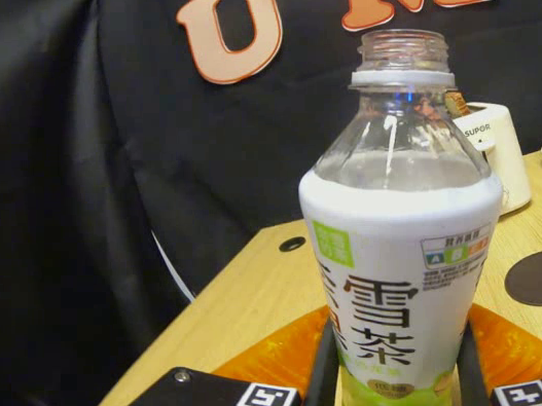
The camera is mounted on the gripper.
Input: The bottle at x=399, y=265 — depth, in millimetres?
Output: Roughly 75 millimetres from the viewpoint.
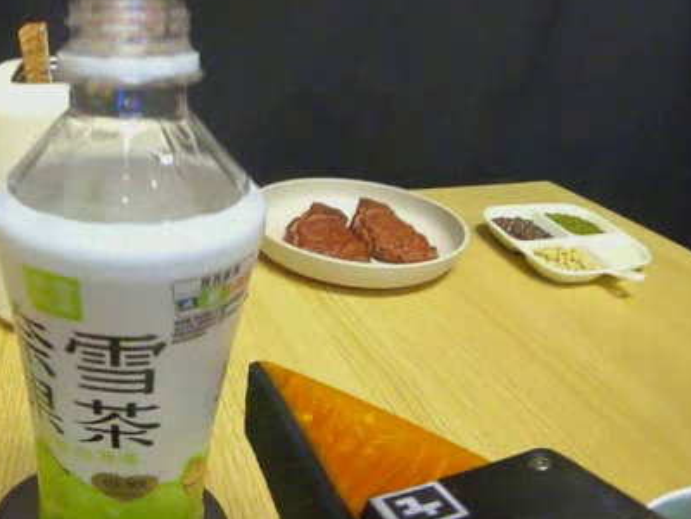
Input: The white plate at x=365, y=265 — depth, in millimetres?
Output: Roughly 361 millimetres from the viewpoint.
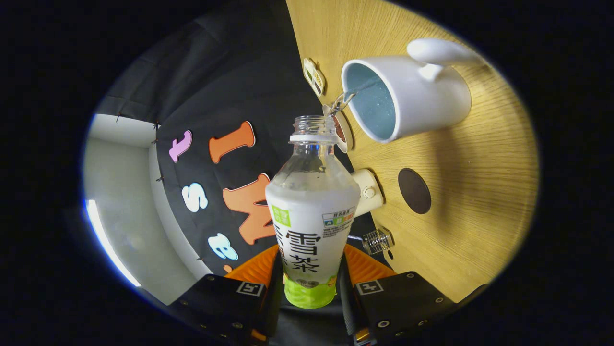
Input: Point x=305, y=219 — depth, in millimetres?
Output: Roughly 77 millimetres from the viewpoint.
